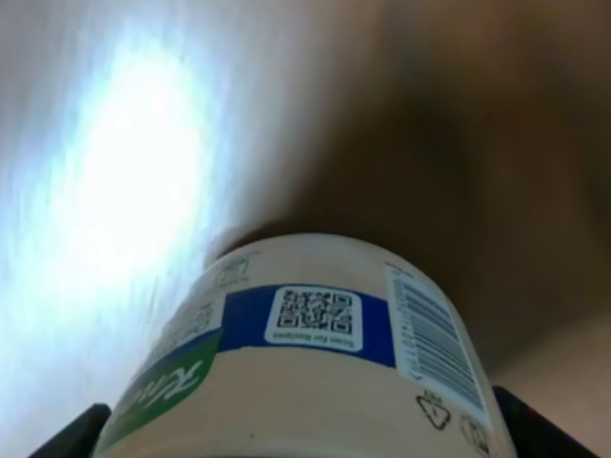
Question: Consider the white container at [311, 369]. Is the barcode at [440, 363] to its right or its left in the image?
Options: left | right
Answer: right

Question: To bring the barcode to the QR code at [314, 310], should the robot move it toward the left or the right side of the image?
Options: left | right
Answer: left

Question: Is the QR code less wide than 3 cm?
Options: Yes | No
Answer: Yes

